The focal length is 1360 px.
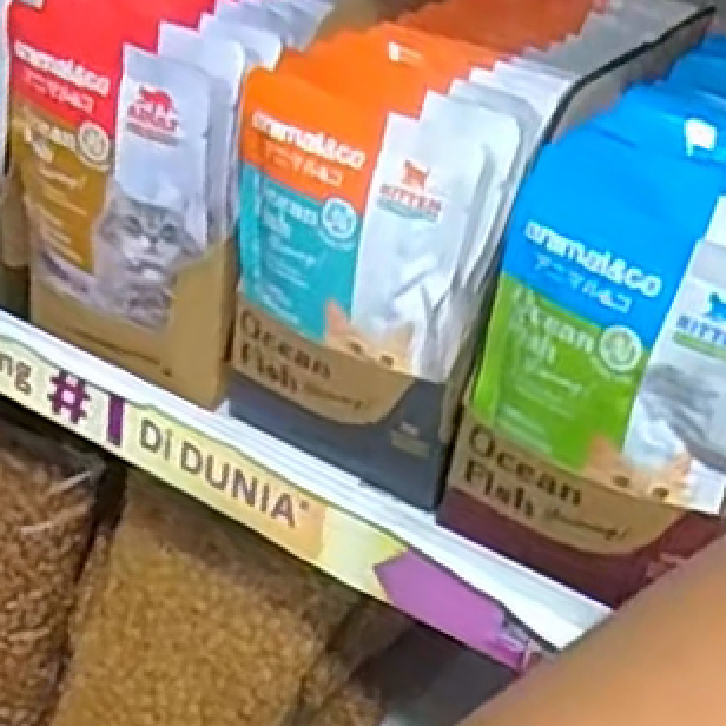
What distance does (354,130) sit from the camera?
1.634ft

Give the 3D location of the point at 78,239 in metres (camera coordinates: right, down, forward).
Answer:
(-0.112, -0.048, 0.538)

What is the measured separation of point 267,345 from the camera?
0.524 meters

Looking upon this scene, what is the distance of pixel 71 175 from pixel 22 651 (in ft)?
1.113

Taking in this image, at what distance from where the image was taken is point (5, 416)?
2.522ft

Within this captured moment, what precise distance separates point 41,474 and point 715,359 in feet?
1.390

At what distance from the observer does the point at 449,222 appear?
463mm

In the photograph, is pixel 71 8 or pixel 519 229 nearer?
pixel 519 229

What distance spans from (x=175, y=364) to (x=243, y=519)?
0.071 m

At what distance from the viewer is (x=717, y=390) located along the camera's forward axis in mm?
416

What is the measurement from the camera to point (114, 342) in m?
0.568

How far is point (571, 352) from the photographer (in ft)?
1.432

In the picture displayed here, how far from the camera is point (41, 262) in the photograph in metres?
0.565

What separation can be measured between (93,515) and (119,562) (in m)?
0.040

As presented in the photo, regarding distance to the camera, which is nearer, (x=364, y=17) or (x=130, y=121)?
(x=130, y=121)

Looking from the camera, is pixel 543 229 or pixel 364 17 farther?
pixel 364 17

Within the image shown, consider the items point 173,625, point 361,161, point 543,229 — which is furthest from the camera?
point 173,625

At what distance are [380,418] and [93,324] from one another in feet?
0.462

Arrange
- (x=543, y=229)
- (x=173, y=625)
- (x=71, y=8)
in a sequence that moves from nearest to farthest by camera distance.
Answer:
(x=543, y=229) → (x=71, y=8) → (x=173, y=625)

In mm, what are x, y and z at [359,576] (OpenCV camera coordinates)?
(-1, 82, 513)

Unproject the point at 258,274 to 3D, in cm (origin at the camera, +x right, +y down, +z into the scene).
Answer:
(-4.0, -3.3, 52.1)

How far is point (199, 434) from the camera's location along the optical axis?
0.546 meters

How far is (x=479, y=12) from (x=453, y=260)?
14.2cm
